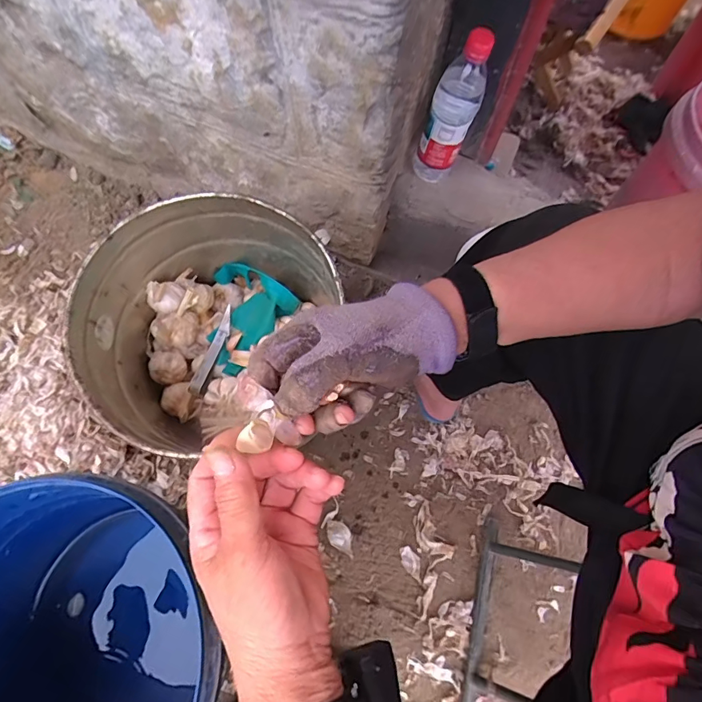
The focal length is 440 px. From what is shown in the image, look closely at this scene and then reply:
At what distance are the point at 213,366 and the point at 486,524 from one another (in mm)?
526

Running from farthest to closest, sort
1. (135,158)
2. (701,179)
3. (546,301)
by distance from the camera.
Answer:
1. (135,158)
2. (701,179)
3. (546,301)

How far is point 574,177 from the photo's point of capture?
1.077 metres

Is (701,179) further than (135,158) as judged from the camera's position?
No

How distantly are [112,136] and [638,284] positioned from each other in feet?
2.938

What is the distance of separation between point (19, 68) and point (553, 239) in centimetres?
95.9

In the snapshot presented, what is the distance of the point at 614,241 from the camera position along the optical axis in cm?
30.0

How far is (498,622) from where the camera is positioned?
2.313 feet

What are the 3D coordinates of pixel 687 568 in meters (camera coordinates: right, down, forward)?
(0.190, 0.122, 0.246)

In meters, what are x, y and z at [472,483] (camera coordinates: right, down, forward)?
(0.218, 0.239, 0.786)

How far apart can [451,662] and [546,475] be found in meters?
0.342

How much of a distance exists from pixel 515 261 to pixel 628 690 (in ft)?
0.856

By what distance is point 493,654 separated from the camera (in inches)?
27.21

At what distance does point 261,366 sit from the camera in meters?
0.287

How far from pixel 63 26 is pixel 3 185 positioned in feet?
1.565

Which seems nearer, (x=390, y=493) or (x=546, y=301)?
(x=546, y=301)

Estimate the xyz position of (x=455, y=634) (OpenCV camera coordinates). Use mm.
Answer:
(164, 445, 686)

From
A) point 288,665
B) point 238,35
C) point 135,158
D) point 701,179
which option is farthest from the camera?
point 135,158

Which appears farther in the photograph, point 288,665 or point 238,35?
point 238,35

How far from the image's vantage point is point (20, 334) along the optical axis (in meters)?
0.842

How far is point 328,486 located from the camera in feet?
0.907

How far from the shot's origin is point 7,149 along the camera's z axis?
37.86 inches

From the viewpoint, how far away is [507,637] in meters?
0.700
